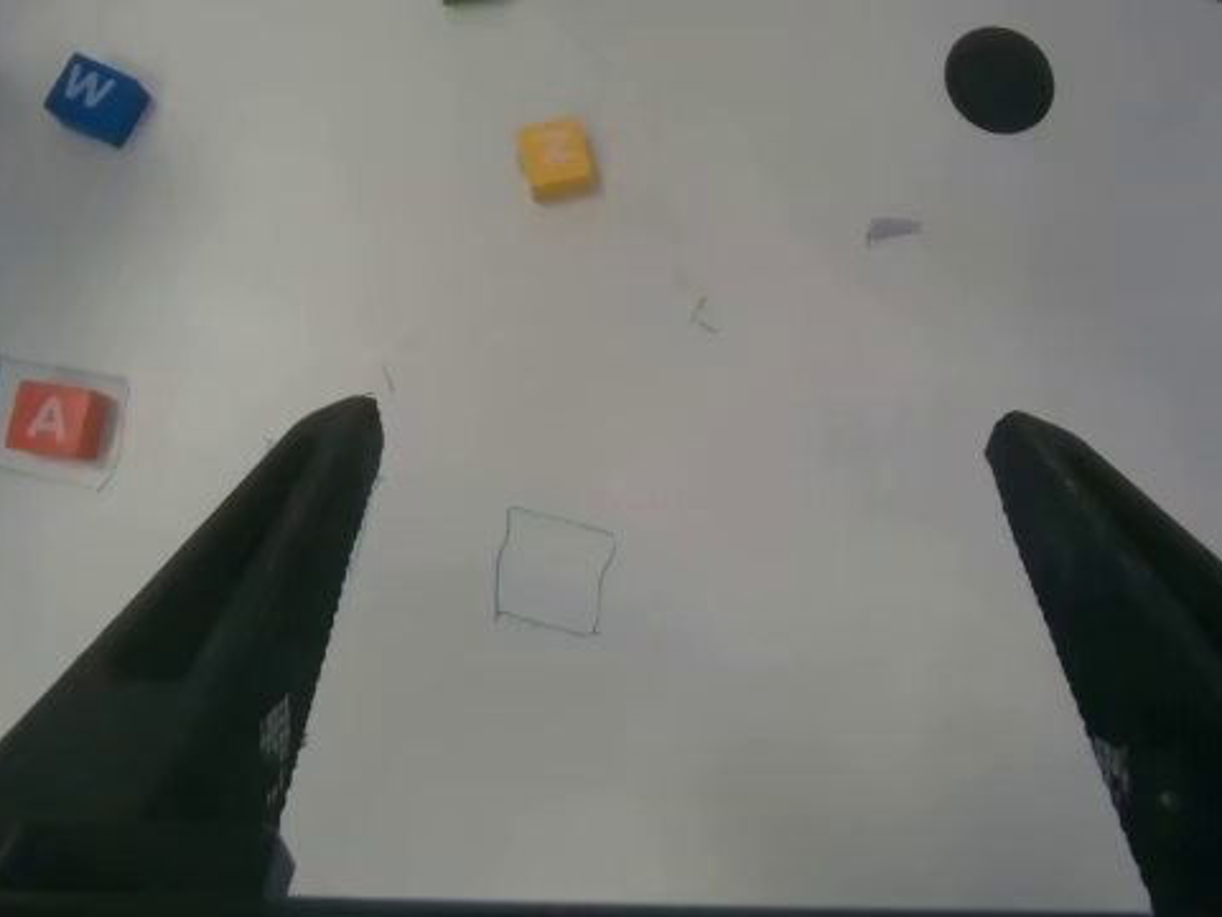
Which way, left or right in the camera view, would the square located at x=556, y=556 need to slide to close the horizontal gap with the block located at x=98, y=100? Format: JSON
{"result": "left"}
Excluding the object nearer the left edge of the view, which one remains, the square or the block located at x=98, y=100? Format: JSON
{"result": "the square"}
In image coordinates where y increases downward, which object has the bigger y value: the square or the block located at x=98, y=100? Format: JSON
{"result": "the square"}
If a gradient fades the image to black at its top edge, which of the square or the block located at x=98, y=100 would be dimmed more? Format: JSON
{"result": "the block"}
